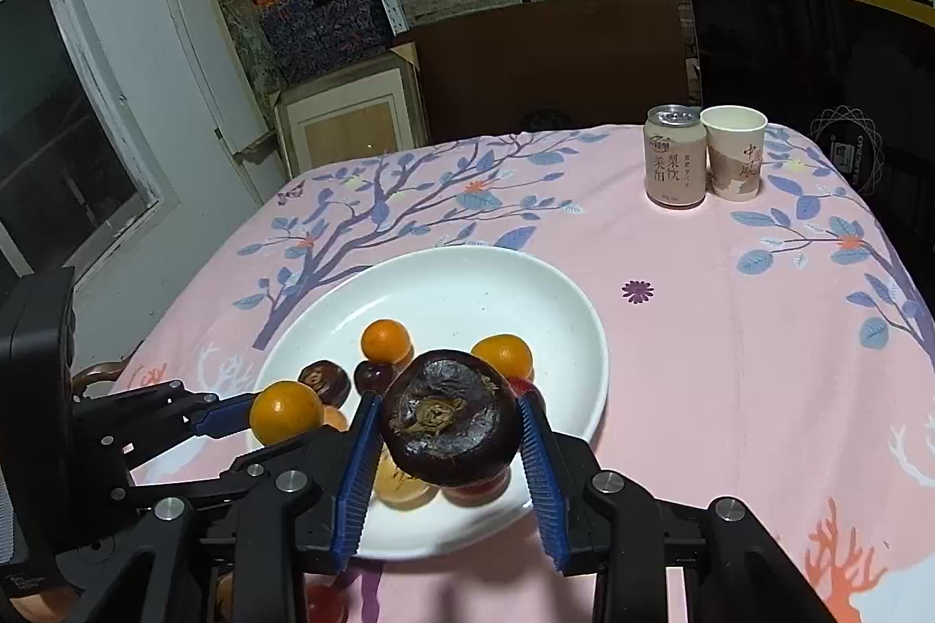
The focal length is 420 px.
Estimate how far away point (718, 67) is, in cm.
82.9
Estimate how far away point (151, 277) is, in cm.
117.3
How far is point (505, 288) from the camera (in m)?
0.337
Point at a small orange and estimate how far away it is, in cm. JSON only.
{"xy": [386, 341], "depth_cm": 29.6}
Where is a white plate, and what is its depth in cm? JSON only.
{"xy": [450, 297], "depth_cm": 35.4}
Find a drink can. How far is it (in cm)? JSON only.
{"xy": [674, 138], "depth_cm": 32.7}
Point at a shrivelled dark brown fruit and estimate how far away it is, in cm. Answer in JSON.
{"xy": [450, 424], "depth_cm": 10.8}
